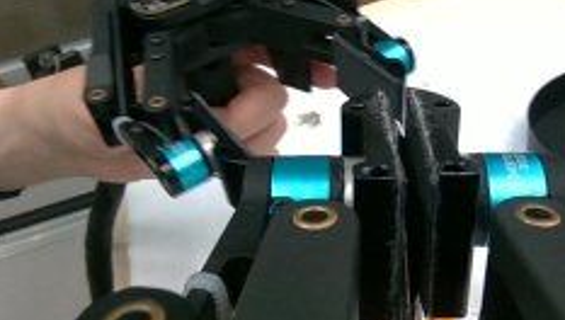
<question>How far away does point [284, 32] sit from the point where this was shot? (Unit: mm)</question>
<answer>212 mm from the camera.</answer>
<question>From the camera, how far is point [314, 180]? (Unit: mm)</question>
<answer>The camera is 92 mm from point [314, 180].</answer>
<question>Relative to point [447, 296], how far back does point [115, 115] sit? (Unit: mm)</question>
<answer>Roughly 93 mm.</answer>
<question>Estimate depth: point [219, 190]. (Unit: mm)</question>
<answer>Its depth is about 424 mm.</answer>
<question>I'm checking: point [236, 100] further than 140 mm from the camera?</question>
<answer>yes</answer>
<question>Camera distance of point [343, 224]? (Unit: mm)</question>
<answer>It's 73 mm away.</answer>
